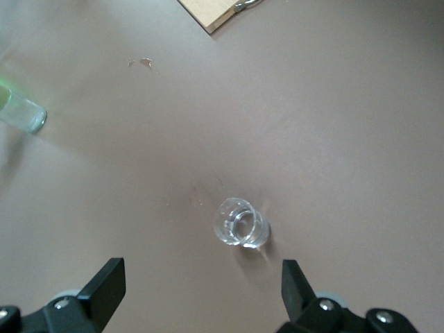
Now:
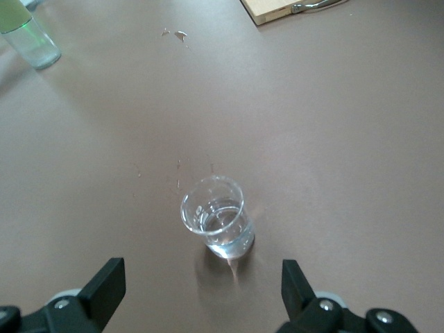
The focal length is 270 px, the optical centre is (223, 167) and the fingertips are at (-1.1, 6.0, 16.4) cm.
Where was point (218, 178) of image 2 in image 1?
[233, 198]
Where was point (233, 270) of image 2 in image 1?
[263, 253]
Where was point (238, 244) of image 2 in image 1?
[260, 236]
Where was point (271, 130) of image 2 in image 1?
[255, 136]
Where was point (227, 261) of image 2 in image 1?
[257, 249]
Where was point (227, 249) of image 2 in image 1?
[255, 243]
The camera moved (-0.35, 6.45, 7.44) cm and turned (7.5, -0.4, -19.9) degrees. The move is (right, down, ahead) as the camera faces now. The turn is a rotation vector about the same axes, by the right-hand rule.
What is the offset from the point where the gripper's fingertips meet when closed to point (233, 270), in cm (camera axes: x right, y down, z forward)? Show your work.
Match in image 1: (263, 253)
Lens distortion: small
Without the rotation = (263, 253) rotated by (-7.5, 0.4, 19.9) degrees = (227, 303)
Parallax in y = 303 − 270 = 33 px
Pixels from centre = 303 − 167 = 136 px
Depth = (focal length × move down − pixels from centre × move ahead) / parallax = (270 × 6.45 − 136 × 7.44) / 33 = (1741.5 − 1011.84) / 33 = 729.66 / 33 = 22.1 cm
Right of the camera = (x − centre x) × depth / focal length = (233 − 223) × 22.1 / 270 = 0.8 cm
Down from the camera = (y − centre y) × depth / focal length = (270 − 167) × 22.1 / 270 = 8.4 cm
From the fingertips = (right, down, depth) − fingertips = (0.8, 8.4, 22.1) − (-1.1, 6.0, 16.4) = (1.9, 2.4, 5.7) cm
Between the fingers? no
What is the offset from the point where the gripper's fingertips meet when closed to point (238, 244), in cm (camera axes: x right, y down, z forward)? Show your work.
Match in image 1: (260, 236)
Lens distortion: small
Without the rotation = (260, 236) rotated by (-7.5, 0.4, 19.9) degrees = (230, 284)
Parallax in y = 284 − 244 = 40 px
Pixels from centre = 284 − 167 = 117 px
Depth = (focal length × move down − pixels from centre × move ahead) / parallax = (270 × 6.45 − 117 × 7.44) / 40 = (1741.5 − 870.48) / 40 = 871.02 / 40 = 21.8 cm
Right of the camera = (x − centre x) × depth / focal length = (238 − 223) × 21.8 / 270 = 1.2 cm
Down from the camera = (y − centre y) × depth / focal length = (244 − 167) × 21.8 / 270 = 6.2 cm
From the fingertips = (right, down, depth) − fingertips = (1.2, 6.2, 21.8) − (-1.1, 6.0, 16.4) = (2.3, 0.2, 5.4) cm
Between the fingers? no
